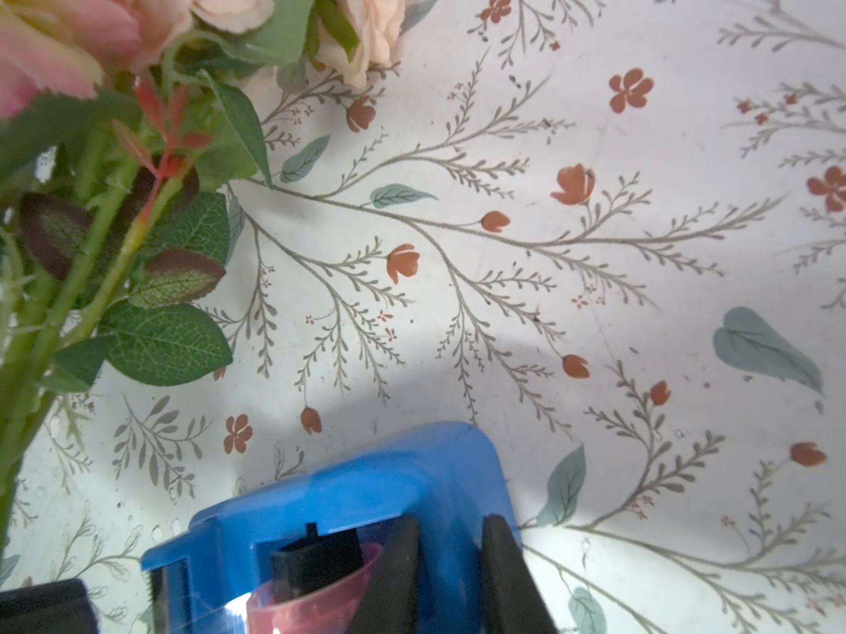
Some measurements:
Are my finger tips less than 3 cm off from the blue tape dispenser near (264, 605)? No.
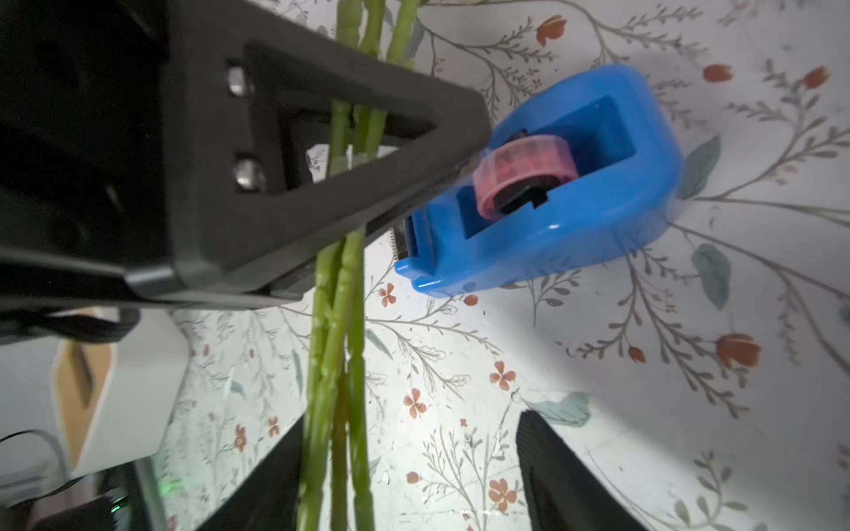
Are my finger tips less than 6.5 cm off from the blue tape dispenser near (565, 198)? No.
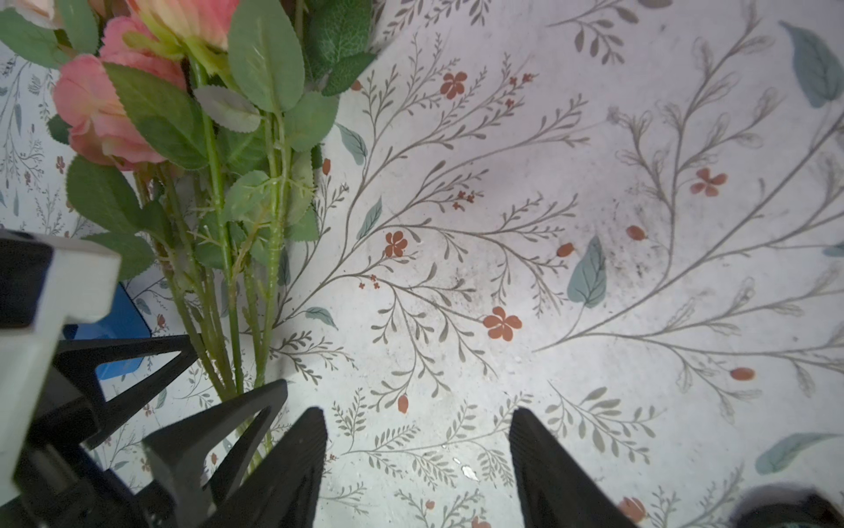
Are my finger tips less than 7.3 cm off from the bouquet near (198, 92)? No.
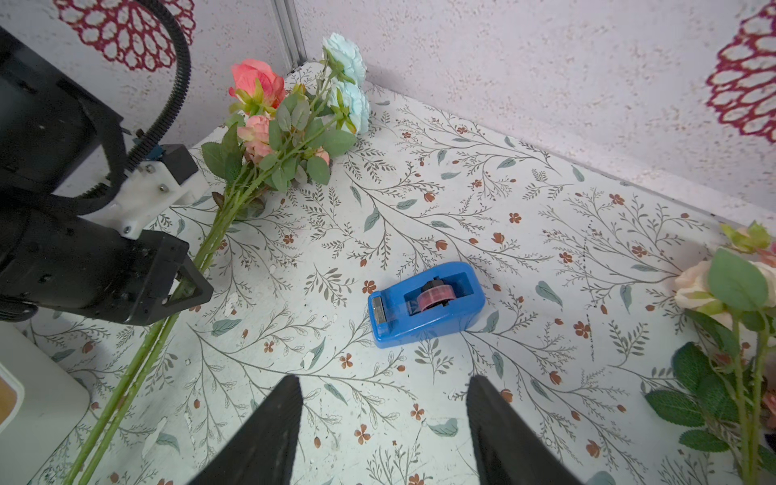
Are my finger tips less than 12 cm off from the blue tape dispenser near (435, 304)? No.
